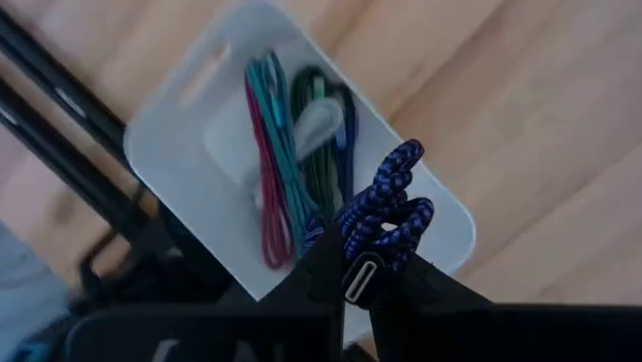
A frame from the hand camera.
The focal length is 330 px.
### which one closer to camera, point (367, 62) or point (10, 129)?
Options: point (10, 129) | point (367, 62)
point (367, 62)

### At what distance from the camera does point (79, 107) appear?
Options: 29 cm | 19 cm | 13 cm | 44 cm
29 cm

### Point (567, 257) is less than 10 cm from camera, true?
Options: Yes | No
No

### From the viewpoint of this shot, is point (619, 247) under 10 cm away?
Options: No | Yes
No

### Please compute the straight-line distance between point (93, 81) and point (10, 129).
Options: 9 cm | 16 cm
9 cm

